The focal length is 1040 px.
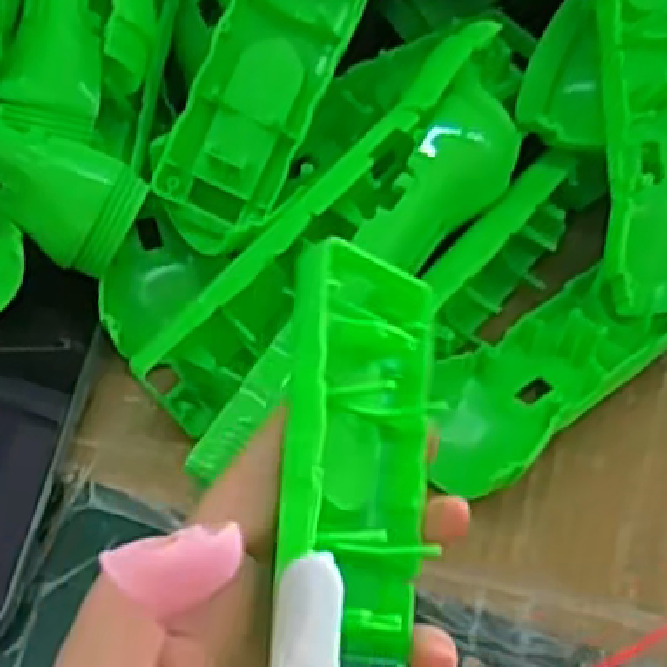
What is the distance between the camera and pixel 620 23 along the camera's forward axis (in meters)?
0.38

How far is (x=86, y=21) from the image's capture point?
0.36m

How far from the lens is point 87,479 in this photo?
0.36 meters

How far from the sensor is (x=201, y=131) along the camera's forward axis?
37.7 cm

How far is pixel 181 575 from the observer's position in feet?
0.69

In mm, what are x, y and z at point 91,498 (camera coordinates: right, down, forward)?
(-86, 58, 355)

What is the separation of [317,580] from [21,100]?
0.22 m

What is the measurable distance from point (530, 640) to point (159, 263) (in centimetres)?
19.2

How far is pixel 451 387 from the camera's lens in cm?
38.1

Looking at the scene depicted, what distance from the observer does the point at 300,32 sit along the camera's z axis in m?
0.38

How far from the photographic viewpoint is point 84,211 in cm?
35.5

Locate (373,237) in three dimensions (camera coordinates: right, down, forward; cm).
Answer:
(1.2, -3.0, 36.3)

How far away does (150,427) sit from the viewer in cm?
38.0

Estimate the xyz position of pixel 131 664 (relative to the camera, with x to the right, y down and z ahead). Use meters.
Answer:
(-0.042, 0.069, 0.207)
